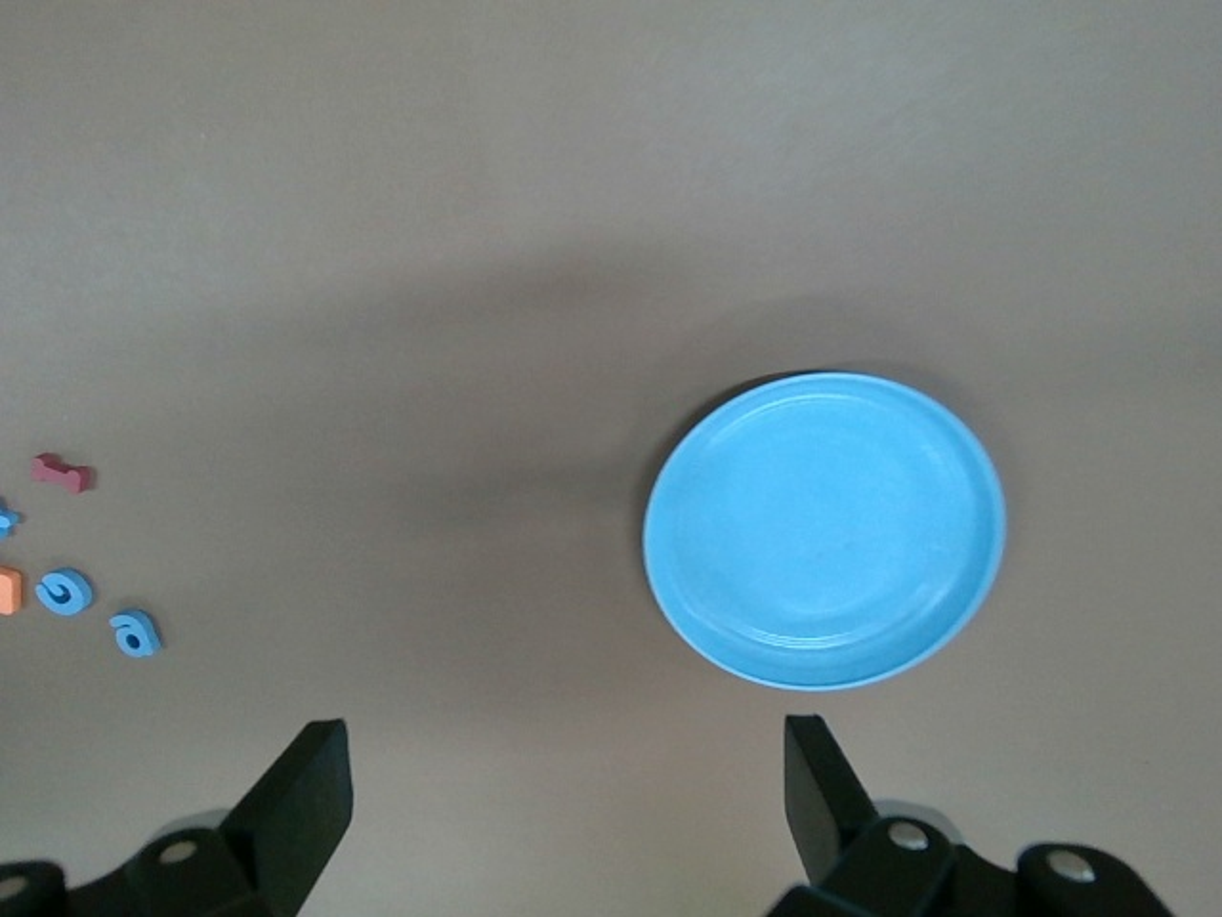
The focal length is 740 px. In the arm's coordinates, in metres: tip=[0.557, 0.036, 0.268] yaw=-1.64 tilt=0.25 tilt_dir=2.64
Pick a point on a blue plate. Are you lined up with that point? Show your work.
Blue plate: at (825, 516)
Spot straight below the gripper: (642, 407)
Gap right in the picture ≈ 0.108 m
Gap up in the picture ≈ -0.063 m
Picture right, in the arm's axes = (cos(yaw), sin(yaw)) = (cos(-1.64), sin(-1.64)) = (-0.069, -0.998)
Picture up, in the arm's axes = (-sin(yaw), cos(yaw)) = (0.998, -0.069)
Move = gap right × picture right + gap up × picture up = 0.108 × (-0.069, -0.998) + (-0.063) × (0.998, -0.069) = (-0.070, -0.103) m
Target = tip + move = (0.557, 0.036) + (-0.070, -0.103) = (0.487, -0.067) m
Length of the move = √((-0.070)² + (-0.103)²) = 0.125 m
Lined up (within 0.02 m)? 0.125 ≥ 0.02, so no
